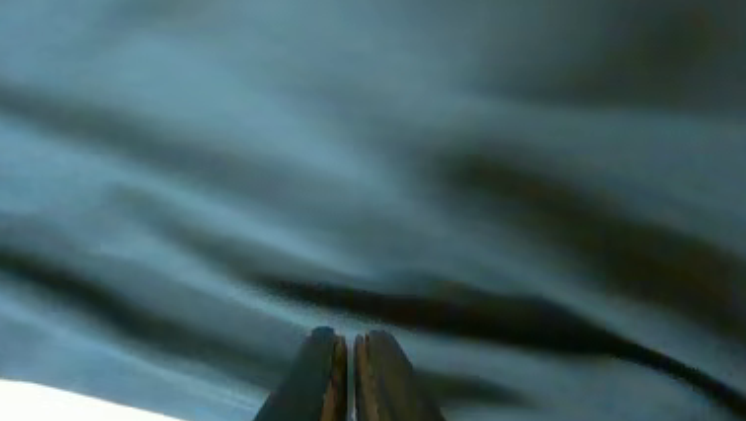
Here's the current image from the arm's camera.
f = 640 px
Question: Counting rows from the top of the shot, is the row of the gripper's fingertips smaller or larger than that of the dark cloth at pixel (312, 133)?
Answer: Larger.

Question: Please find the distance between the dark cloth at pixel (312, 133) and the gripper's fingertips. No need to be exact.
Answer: 8 cm.

